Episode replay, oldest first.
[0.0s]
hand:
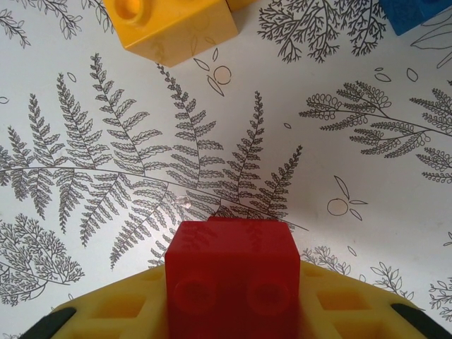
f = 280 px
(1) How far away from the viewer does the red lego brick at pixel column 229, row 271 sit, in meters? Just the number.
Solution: 0.069
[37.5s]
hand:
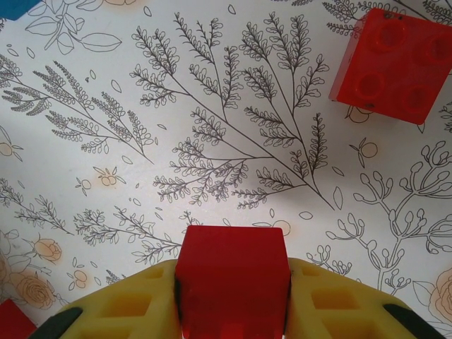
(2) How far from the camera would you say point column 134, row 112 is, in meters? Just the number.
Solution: 0.135
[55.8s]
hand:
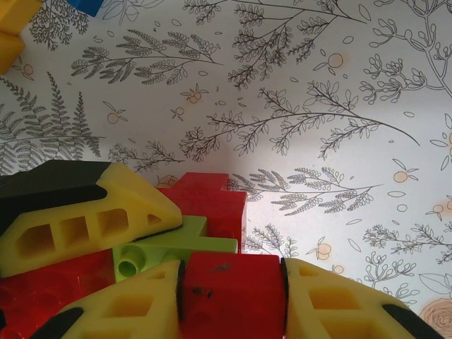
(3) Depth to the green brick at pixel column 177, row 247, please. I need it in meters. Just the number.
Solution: 0.102
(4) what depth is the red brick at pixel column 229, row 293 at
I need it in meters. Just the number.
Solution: 0.080
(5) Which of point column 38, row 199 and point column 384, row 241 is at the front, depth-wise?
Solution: point column 38, row 199
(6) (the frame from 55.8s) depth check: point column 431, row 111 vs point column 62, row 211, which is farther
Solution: point column 431, row 111
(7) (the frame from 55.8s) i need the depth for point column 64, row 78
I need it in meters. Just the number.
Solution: 0.202
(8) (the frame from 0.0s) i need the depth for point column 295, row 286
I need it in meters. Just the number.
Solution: 0.069
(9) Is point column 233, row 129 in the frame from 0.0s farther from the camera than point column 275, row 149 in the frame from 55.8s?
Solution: No.
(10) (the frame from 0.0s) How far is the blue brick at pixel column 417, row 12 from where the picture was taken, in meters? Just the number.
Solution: 0.085
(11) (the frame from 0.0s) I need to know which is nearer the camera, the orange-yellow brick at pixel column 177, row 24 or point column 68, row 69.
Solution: orange-yellow brick at pixel column 177, row 24
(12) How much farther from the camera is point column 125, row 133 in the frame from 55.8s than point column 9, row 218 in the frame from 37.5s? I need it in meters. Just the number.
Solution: 0.036
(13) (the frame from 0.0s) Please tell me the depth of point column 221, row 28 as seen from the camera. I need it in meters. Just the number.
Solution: 0.094
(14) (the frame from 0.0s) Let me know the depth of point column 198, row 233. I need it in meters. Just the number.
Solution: 0.079
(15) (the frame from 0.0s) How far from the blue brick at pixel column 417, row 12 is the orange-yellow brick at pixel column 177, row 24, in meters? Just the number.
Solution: 0.074
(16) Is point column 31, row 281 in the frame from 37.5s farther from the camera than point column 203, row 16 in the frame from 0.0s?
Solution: Yes.
